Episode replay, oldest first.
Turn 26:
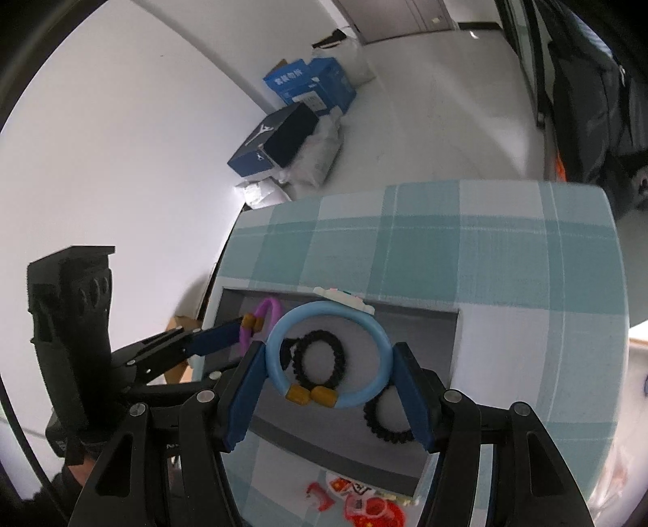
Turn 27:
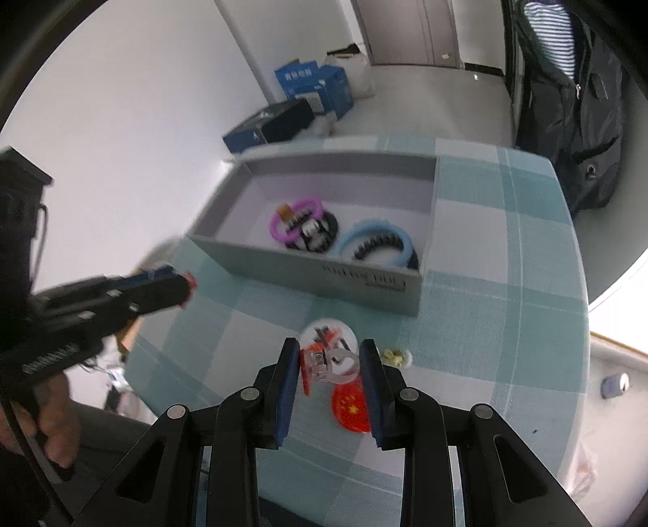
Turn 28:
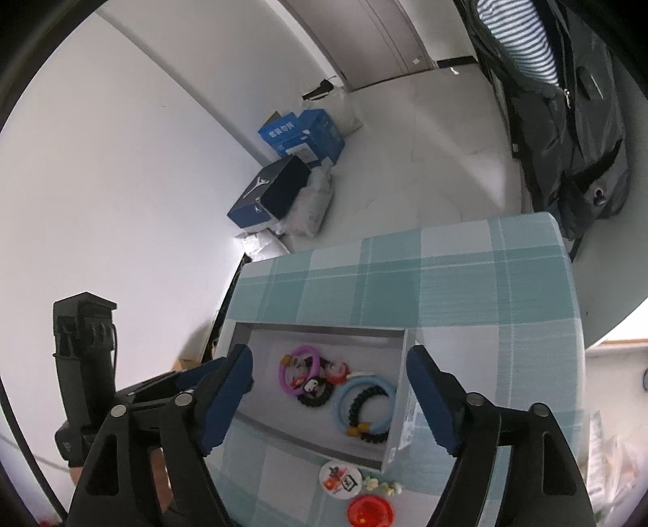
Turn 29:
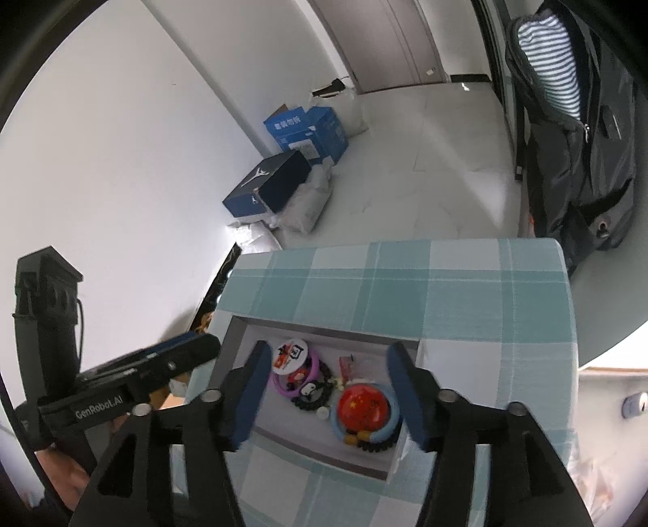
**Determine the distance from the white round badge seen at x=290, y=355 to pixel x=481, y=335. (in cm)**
About 18 centimetres.

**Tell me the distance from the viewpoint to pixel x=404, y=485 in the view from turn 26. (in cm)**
It's roughly 9 centimetres from the lens.

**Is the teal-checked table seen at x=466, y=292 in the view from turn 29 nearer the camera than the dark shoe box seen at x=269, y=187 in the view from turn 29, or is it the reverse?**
The teal-checked table is closer to the camera.

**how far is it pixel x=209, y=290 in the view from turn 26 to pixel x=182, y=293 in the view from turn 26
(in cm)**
Just about 12 centimetres.

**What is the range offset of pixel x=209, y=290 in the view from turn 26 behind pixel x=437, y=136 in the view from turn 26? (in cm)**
I'd say 21 centimetres.

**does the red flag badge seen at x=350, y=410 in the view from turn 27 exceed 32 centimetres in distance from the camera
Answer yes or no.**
No.

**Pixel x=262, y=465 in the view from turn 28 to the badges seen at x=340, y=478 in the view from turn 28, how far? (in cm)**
Just about 10 centimetres.

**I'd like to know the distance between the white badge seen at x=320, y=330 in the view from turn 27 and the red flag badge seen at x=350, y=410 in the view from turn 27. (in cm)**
Roughly 6 centimetres in a straight line.

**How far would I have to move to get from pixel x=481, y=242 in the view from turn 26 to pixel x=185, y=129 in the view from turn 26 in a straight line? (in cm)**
Straight line: 106 centimetres.

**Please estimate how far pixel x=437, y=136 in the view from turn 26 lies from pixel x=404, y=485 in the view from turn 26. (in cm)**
Somewhere around 97 centimetres.

